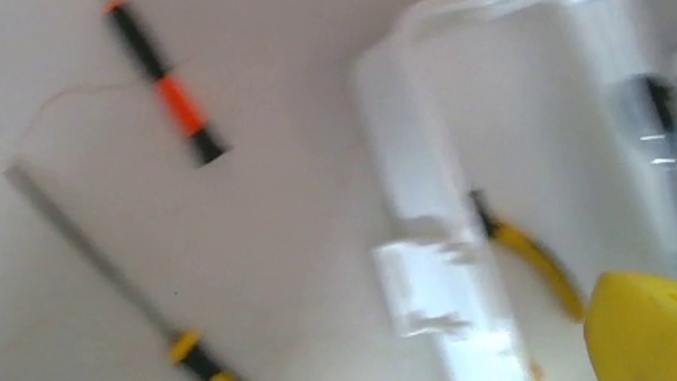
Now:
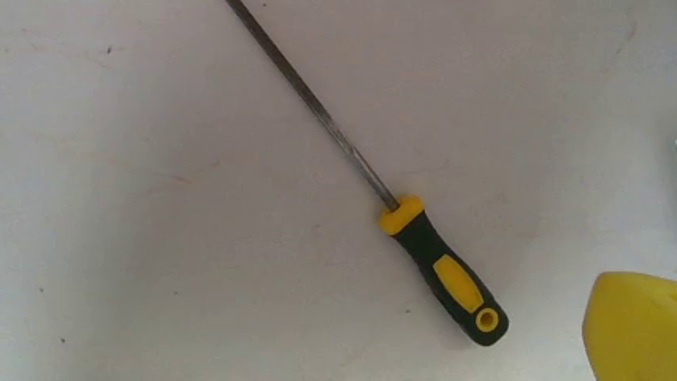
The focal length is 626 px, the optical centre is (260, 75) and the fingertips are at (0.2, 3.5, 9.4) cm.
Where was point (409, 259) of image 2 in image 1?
[197, 379]
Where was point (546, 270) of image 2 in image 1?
[303, 369]
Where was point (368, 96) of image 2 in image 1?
[150, 257]
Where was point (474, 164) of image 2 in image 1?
[238, 296]
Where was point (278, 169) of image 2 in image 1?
[85, 324]
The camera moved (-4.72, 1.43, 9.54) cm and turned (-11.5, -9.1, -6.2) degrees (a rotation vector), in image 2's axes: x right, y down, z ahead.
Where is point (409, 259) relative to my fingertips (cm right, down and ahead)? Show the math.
Match in image 1: (197, 379)
Lens distortion: small
Without the rotation = (197, 379) rotated by (11.5, 9.1, 6.2) degrees = (274, 232)
Parallax in x = 274 - 409 = -135 px
Pixels from centre = 274 - 260 = 14 px
Depth = (focal length · move right - pixels from centre · move ahead) / parallax = (626 · (-4.72) - 14 · 9.54) / (-135) = (-2954.72 - 133.56) / (-135) = -3088.28 / (-135) = 22.9 cm
Right of the camera = (x - centre x) · depth / focal length = (409 - 260) · 22.9 / 626 = 5.5 cm
Down from the camera = (y - centre y) · depth / focal length = (259 - 75) · 22.9 / 626 = 6.7 cm
Offset = (right, down, depth) - fingertips = (5.5, 6.7, 22.9) - (0.2, 3.5, 9.4) = (5.3, 3.2, 13.5) cm
Is that point where the fingertips would close? no
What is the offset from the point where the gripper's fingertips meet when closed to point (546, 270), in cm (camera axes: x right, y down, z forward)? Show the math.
Match in image 1: (303, 369)
Lens distortion: small
Without the rotation = (303, 369) rotated by (11.5, 9.1, 6.2) degrees = (374, 239)
Parallax in x = 374 - 546 = -172 px
Pixels from centre = 374 - 260 = 114 px
Depth = (focal length · move right - pixels from centre · move ahead) / parallax = (626 · (-4.72) - 114 · 9.54) / (-172) = (-2954.72 - 1087.56) / (-172) = -4042.28 / (-172) = 23.5 cm
Right of the camera = (x - centre x) · depth / focal length = (546 - 260) · 23.5 / 626 = 10.7 cm
Down from the camera = (y - centre y) · depth / focal length = (270 - 75) · 23.5 / 626 = 7.3 cm
Offset = (right, down, depth) - fingertips = (10.7, 7.3, 23.5) - (0.2, 3.5, 9.4) = (10.5, 3.8, 14.1) cm
Is that point where the fingertips would close? no
